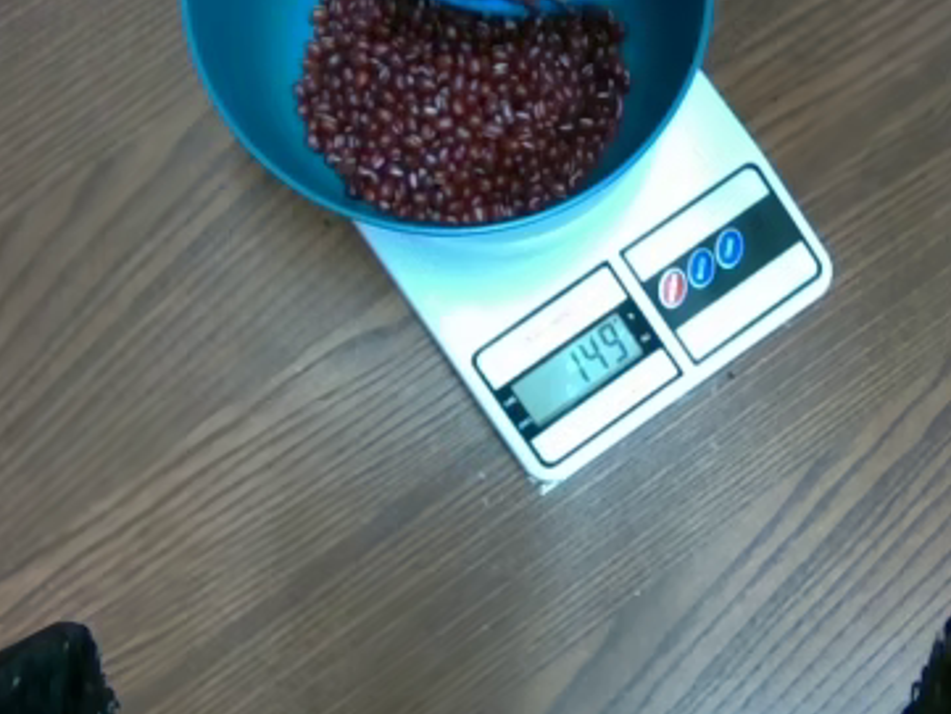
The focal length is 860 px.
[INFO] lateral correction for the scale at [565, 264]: right
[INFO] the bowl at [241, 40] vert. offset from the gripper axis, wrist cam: up 2 inches
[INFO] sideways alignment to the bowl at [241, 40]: left 4 inches
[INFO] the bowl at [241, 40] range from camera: 12 inches
